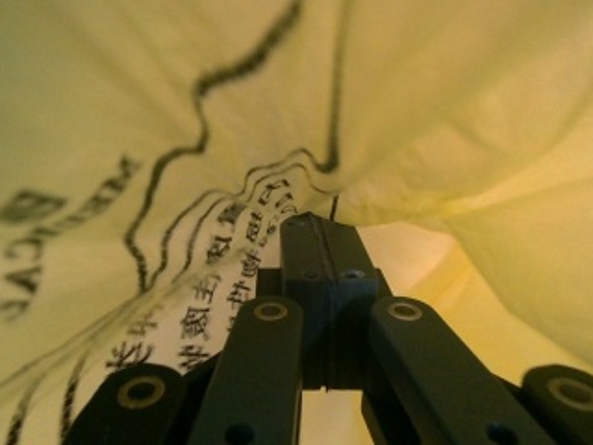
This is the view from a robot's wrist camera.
(1) Find the depth of the surface at (430, 408). I need it in centimetres. Say it as you would aloud.
Solution: five centimetres
(2) Camera-to-surface at (262, 410) range (centimetres)? Say it as you would aloud.
Solution: five centimetres
(3) What's the spatial distance between the surface at (430, 408) and the surface at (278, 406) (centimetres)? Say it as you would aloud.
Solution: two centimetres
